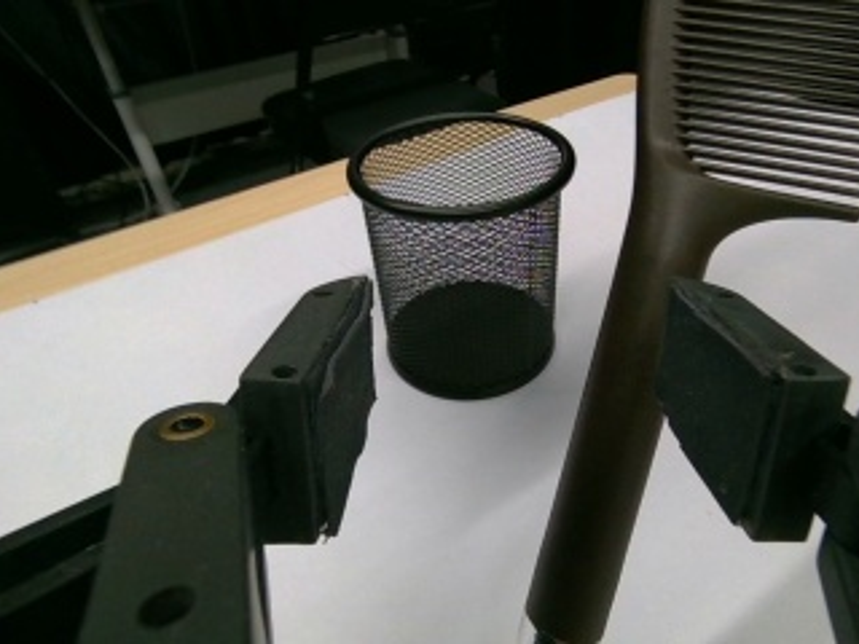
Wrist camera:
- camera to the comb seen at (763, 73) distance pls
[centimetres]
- I'd say 12 cm.
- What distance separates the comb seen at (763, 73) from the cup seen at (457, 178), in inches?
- Approximately 7 in.
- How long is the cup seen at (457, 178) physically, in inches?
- 5 in, roughly.
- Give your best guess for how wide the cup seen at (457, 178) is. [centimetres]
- Probably around 7 cm.
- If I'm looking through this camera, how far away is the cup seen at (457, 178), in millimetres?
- 278 mm, roughly.
